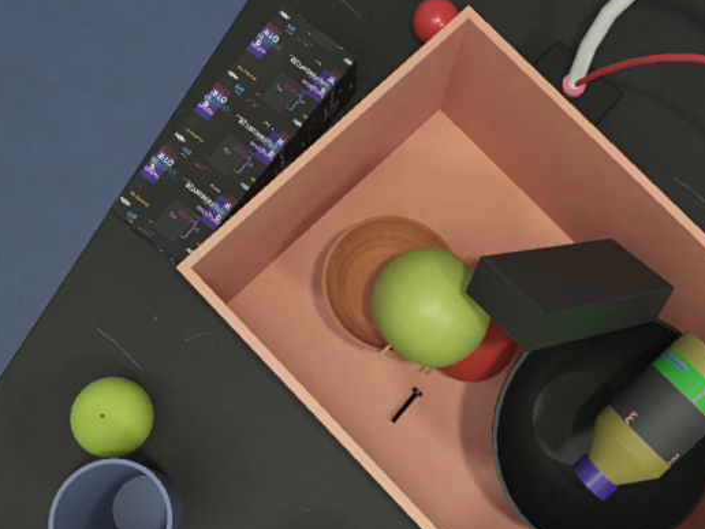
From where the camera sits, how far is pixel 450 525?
0.69 metres

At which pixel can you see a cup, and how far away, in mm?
(114,520), 682 mm

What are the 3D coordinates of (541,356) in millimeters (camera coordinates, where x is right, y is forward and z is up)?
(134, 620, -65)

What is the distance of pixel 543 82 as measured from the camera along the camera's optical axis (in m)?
0.58

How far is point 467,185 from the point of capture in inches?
29.19

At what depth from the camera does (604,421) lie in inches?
22.47

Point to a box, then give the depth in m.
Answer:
[239, 136], 0.673 m

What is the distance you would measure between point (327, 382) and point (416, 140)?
0.712ft

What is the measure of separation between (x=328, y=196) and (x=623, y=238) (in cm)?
22.6

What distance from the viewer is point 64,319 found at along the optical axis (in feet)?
2.35

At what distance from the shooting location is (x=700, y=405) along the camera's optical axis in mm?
546

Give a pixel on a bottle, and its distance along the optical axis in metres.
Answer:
(660, 416), 0.551 metres

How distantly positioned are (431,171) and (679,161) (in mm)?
215

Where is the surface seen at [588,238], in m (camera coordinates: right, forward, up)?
(0.189, 0.704, 0.021)

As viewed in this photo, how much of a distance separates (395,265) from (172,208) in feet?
0.61

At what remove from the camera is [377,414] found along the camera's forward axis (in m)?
0.70

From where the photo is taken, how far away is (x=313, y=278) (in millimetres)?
723
